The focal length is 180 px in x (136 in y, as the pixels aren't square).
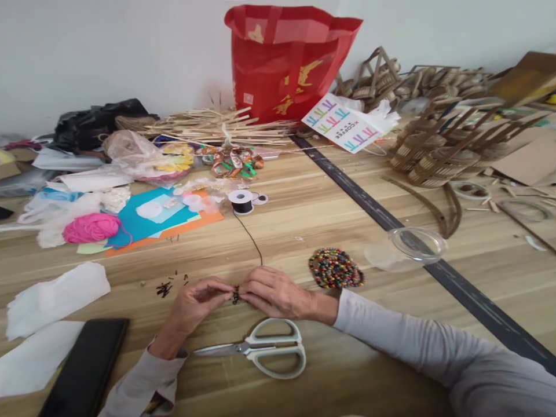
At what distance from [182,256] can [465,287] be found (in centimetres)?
55.7

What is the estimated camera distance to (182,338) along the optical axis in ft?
0.78

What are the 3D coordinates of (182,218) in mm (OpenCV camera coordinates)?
(-257, 37, 450)

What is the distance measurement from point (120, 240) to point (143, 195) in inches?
7.78

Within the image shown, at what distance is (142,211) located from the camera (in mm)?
451

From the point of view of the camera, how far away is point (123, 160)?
465mm

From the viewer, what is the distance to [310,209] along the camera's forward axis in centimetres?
49.7

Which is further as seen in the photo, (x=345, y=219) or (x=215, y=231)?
(x=345, y=219)

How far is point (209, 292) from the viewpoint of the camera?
0.31m

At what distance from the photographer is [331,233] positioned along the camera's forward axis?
1.462ft

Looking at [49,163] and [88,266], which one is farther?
[49,163]

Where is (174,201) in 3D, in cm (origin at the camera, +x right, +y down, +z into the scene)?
(-30.0, -2.8, 48.4)

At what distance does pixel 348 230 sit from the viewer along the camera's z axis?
1.494ft

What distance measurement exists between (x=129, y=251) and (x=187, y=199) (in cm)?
21.5

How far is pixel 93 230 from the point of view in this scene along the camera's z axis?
1.167ft

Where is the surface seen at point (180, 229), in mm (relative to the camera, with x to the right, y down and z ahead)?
(-251, 72, 428)

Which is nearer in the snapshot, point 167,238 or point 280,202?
point 167,238

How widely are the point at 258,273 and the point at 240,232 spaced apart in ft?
0.54

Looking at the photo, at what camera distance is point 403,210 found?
1.686 feet

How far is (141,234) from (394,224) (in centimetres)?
62.5

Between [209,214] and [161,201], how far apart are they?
0.16m
